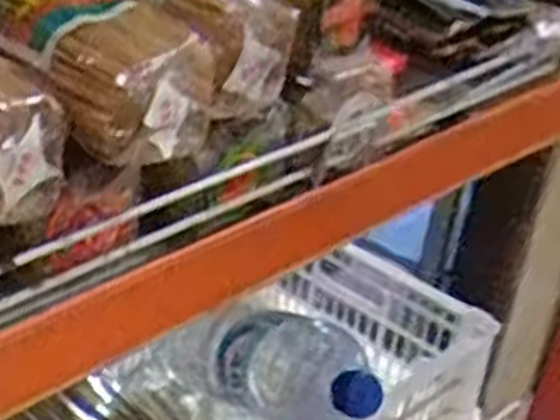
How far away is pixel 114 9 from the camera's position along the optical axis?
37.9cm

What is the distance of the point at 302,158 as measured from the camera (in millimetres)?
495

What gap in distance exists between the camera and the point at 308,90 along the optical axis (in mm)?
482

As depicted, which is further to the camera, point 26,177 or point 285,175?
point 285,175

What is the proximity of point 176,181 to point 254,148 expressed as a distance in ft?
0.147

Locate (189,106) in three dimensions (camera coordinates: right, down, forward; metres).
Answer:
(-0.035, -0.041, 0.386)

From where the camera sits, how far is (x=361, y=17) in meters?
0.472

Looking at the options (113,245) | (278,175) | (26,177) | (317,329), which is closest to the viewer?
(26,177)

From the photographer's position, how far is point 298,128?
488 mm

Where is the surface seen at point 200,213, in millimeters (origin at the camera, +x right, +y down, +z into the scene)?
(-37, 2, 448)

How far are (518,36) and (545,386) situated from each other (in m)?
1.627

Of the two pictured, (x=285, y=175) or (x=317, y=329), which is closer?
(x=285, y=175)

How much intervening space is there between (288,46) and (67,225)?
0.411ft

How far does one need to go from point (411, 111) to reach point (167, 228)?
18.2cm

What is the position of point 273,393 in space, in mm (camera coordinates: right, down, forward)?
(-4, 128, 678)

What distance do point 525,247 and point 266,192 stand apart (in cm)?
155.7

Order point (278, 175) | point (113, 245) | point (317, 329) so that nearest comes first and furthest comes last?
point (113, 245) → point (278, 175) → point (317, 329)

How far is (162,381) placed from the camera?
2.869ft

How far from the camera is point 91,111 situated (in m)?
0.364

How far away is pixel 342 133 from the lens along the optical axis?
1.667ft

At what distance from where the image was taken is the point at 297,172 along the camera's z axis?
0.491 m

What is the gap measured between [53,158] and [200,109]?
0.217ft
